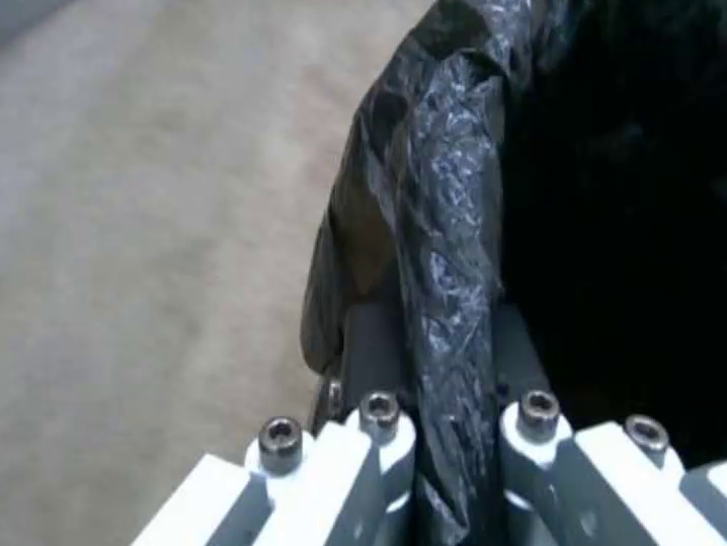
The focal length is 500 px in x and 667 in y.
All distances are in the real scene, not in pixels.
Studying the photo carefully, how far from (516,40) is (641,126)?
0.263ft

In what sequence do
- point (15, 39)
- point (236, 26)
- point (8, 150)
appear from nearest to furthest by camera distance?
1. point (8, 150)
2. point (15, 39)
3. point (236, 26)

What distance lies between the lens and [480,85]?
11.5cm

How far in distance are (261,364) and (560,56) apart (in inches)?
16.85

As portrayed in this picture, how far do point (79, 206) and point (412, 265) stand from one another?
551 mm

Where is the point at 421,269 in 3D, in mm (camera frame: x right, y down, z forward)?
(12, 0, 98)

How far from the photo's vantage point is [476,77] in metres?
0.116

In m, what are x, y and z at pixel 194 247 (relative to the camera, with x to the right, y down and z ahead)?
(-0.189, -0.021, 0.571)

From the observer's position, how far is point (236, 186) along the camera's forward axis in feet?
2.108

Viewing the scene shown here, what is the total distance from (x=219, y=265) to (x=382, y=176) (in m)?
0.476

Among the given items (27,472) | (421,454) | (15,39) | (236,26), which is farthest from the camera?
(236,26)

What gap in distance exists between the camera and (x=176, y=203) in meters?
0.596

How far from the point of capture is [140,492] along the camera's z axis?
421 mm

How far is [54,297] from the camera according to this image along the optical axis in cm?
48.5

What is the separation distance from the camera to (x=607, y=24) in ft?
0.500

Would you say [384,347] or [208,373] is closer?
[384,347]

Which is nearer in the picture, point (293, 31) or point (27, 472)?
point (27, 472)

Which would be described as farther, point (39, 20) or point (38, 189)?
point (39, 20)

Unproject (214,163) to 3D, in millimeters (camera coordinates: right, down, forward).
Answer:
(-190, -105, 650)

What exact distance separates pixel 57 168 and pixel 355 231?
550mm

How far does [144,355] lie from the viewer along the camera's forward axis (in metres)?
0.485

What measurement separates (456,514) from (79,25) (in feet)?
2.600

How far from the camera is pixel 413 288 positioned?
0.323ft
